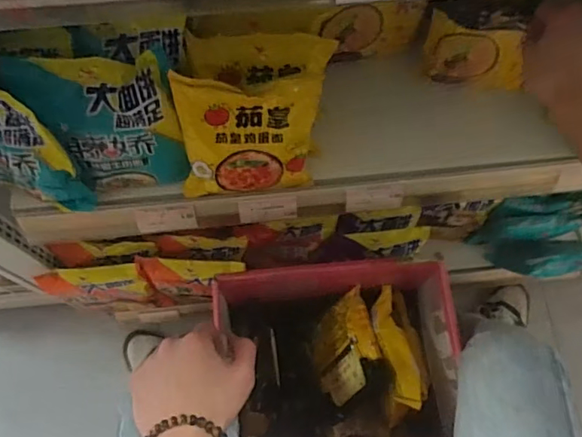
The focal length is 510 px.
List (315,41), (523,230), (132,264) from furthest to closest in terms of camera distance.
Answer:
(523,230)
(132,264)
(315,41)

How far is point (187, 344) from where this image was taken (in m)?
0.46

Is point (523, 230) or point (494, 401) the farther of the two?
point (523, 230)

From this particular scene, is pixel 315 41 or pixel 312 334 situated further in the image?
pixel 312 334

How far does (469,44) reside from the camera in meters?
0.58

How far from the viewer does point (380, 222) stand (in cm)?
82.8

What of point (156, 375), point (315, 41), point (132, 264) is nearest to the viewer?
point (156, 375)

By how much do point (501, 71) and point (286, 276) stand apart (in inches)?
14.51

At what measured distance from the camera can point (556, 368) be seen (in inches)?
20.21

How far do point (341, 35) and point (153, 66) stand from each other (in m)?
0.25

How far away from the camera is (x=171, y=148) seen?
532 mm

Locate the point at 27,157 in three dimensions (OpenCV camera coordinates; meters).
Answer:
(-0.254, -0.059, 0.490)

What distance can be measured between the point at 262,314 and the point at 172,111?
34.6cm

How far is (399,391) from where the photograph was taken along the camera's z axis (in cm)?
63.1

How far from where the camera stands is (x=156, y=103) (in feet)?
1.59

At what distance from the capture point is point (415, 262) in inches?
26.18

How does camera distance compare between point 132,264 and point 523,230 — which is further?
point 523,230

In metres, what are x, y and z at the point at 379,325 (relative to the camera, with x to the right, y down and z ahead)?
(0.118, 0.143, 0.681)

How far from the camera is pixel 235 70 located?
51.6 centimetres

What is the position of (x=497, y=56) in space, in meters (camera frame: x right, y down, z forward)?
(0.237, -0.186, 0.579)

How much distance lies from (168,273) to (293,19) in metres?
0.43

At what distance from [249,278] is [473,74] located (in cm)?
38.0

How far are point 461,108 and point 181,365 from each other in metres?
0.53
